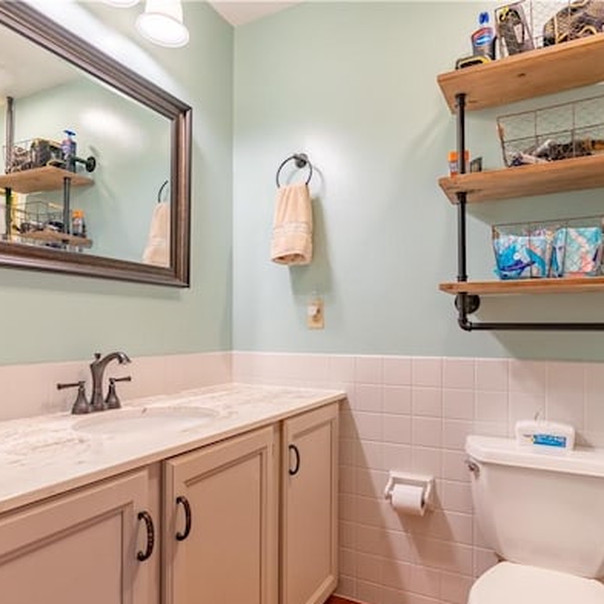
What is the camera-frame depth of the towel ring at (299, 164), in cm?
196.0
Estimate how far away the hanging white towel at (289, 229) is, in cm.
186.3
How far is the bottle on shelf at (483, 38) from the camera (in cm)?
143.8
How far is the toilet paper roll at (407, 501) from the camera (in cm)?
163.5
